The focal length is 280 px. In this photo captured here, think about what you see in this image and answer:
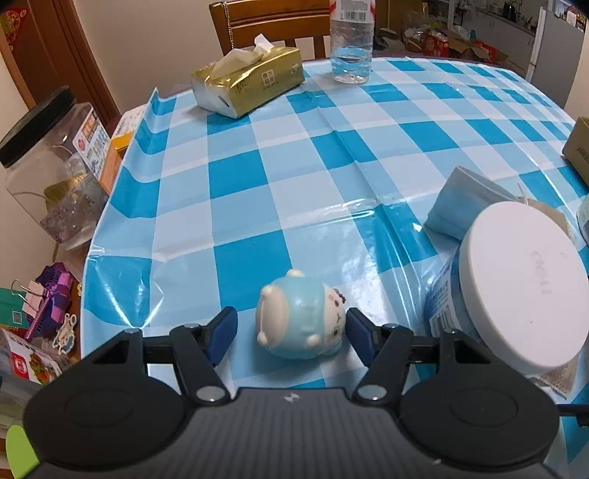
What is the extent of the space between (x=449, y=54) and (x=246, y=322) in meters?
3.448

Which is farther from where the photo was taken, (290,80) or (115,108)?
(115,108)

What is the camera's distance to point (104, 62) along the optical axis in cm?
120.3

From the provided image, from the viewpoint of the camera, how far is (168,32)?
1.226 meters

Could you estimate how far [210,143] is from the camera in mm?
289

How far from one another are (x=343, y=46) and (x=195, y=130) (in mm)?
233

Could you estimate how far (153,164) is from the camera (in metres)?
0.282

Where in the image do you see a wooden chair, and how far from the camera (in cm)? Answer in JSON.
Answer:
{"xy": [273, 23], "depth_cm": 55.5}

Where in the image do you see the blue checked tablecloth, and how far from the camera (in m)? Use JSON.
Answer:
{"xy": [295, 166], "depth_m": 0.252}

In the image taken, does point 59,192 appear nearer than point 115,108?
Yes

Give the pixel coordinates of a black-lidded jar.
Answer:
[48,163]

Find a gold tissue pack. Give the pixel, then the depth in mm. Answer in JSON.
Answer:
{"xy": [251, 82], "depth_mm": 292}

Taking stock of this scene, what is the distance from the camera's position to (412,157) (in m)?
0.247

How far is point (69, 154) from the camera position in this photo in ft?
0.519

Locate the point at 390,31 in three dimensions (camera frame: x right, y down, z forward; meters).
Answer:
(1.277, -2.786, 2.558)

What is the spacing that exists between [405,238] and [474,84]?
422mm

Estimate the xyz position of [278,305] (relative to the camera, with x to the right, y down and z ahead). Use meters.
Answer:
(-0.007, 0.027, 0.129)

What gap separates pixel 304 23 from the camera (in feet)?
1.863

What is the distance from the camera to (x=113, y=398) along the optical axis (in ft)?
0.158

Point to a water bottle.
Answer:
(352, 40)

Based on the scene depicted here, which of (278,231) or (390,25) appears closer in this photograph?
(278,231)

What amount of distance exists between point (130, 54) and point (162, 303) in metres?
1.957
